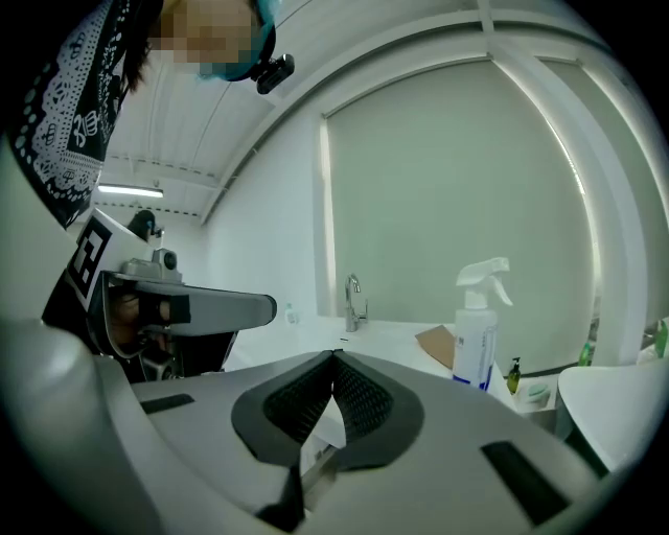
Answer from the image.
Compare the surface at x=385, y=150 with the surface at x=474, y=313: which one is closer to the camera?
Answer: surface at x=474, y=313
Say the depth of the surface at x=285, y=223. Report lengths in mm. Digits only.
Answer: 1135
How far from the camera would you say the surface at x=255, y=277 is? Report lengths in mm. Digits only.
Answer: 1405
